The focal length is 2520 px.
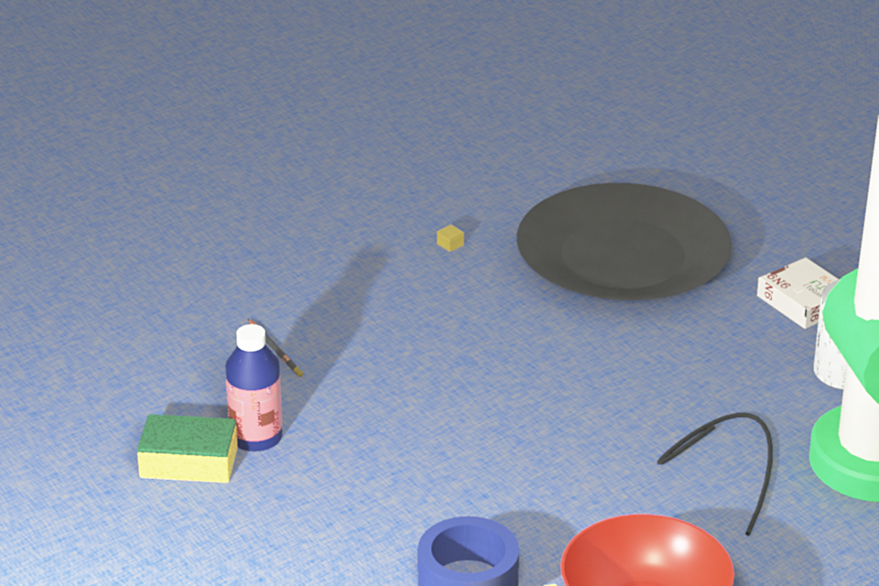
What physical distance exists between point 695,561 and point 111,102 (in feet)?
3.95

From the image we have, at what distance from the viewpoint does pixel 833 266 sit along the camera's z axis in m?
3.07

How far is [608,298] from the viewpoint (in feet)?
9.75

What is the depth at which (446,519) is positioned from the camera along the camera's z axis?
259.9 cm

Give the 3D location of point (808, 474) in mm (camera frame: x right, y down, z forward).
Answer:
(401, 197, 2738)

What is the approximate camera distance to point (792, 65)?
3.48 meters

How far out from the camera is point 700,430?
279.6 cm

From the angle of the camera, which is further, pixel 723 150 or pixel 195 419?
pixel 723 150

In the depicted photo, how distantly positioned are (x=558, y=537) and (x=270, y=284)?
57.4cm

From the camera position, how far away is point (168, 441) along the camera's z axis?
107.02 inches

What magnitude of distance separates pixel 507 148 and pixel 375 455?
2.191 ft

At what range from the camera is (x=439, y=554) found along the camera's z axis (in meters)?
2.60

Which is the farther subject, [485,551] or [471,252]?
[471,252]

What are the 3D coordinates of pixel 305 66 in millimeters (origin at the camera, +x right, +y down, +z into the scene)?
(-185, -312, 3480)

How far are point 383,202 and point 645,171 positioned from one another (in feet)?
1.13

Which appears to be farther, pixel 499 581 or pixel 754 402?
pixel 754 402

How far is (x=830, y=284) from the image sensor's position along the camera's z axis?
2.85m

